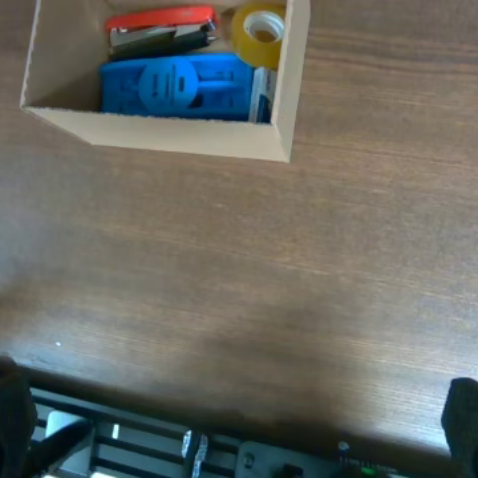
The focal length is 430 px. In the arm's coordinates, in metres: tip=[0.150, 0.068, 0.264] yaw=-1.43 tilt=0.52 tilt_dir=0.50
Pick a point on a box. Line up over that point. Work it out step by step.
Box: pixel (68, 45)
Going straight down, the gripper lands at: (304, 296)
Offset right in the picture ≈ -0.193 m
Offset up in the picture ≈ 0.208 m
Picture right, in the arm's axes = (cos(yaw), sin(yaw)) = (cos(-1.43), sin(-1.43)) = (0.140, -0.990)
Picture up, in the arm's axes = (-sin(yaw), cos(yaw)) = (0.990, 0.140)
Move = offset right × picture right + offset up × picture up = -0.193 × (0.140, -0.990) + 0.208 × (0.990, 0.140) = (0.179, 0.220) m
New position = tip + move = (0.150, 0.068) + (0.179, 0.220) = (0.329, 0.288) m
Length of the move = √(0.179² + 0.220²) = 0.284 m
Lined up already (within 0.02 m)? 0.284 ≥ 0.02, so no
